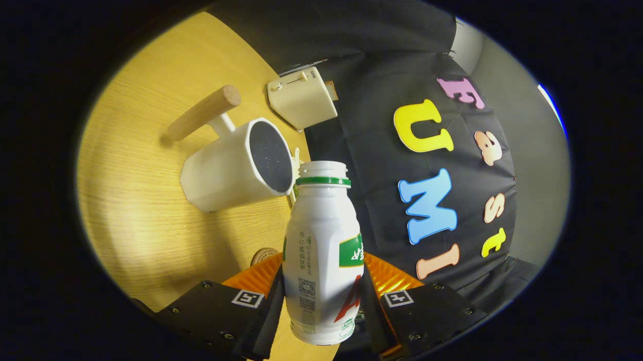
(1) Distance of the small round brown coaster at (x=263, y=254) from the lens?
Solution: 22 centimeters
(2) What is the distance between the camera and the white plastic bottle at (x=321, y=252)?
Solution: 9 centimeters
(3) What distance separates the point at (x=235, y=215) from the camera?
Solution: 21 centimeters
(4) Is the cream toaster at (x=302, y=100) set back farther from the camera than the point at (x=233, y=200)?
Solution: Yes
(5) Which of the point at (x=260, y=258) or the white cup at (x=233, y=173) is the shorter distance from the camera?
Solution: The white cup at (x=233, y=173)
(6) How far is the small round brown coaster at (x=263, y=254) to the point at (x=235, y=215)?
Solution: 8 centimeters
